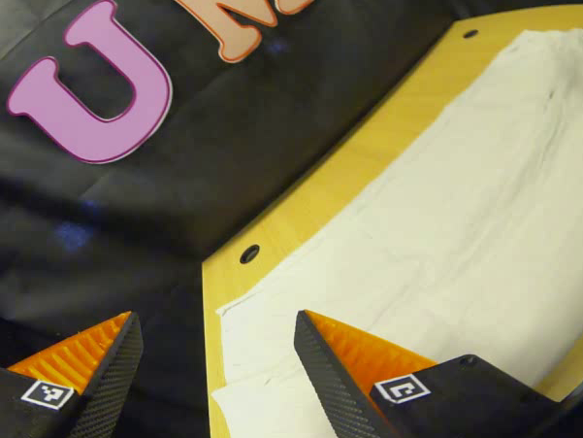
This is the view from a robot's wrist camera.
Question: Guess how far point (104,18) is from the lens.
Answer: roughly 14.7 inches

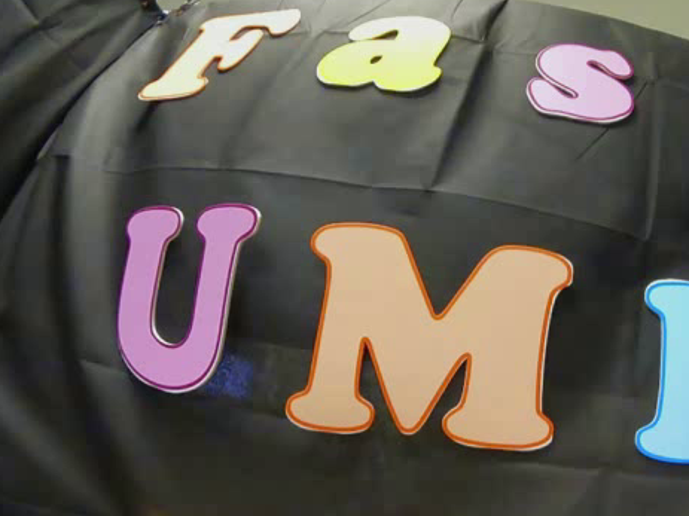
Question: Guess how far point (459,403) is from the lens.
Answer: roughly 22.1 inches

